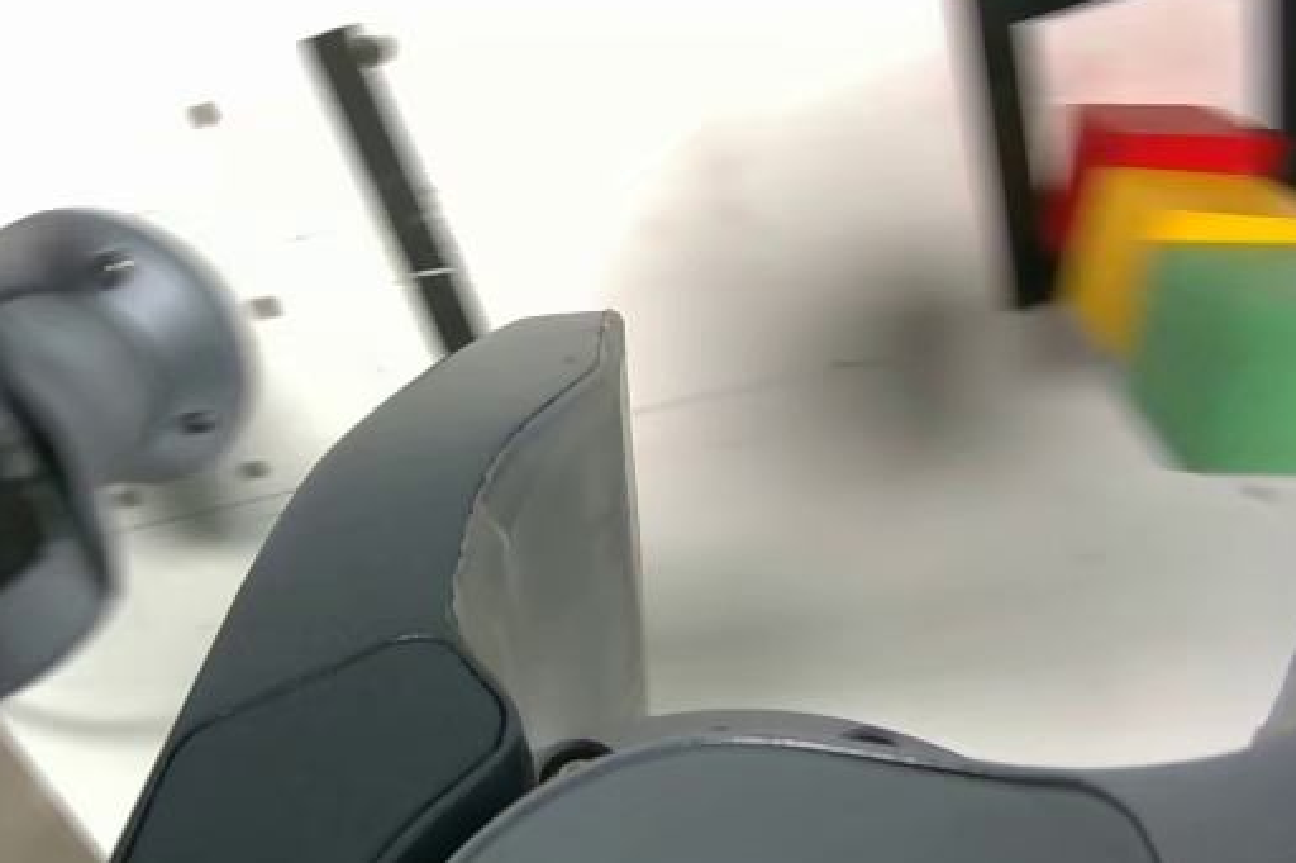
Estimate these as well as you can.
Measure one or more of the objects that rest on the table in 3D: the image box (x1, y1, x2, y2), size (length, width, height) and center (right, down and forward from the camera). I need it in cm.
1. red cube: [1043, 104, 1288, 251], [5.9, 2.7, 4.2], [13.5, -8.0, 27.8] cm

